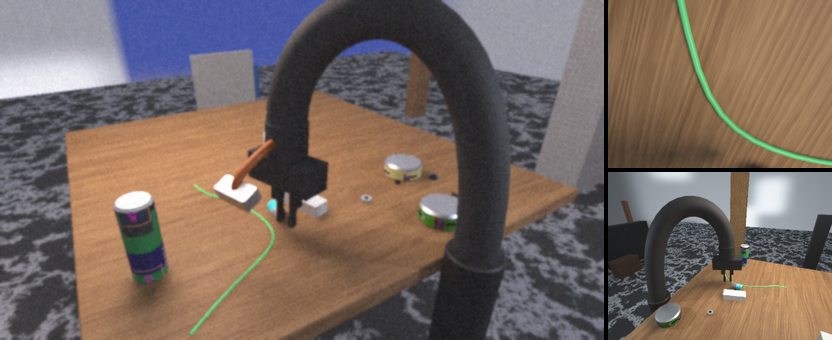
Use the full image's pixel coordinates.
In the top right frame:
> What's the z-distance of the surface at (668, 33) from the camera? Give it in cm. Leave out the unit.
11.3
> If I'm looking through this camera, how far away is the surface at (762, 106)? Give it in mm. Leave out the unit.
131
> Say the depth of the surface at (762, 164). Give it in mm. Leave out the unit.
149
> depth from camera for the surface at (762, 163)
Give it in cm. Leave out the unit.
14.8
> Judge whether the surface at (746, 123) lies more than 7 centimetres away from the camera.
Yes
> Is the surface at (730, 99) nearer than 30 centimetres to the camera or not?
Yes
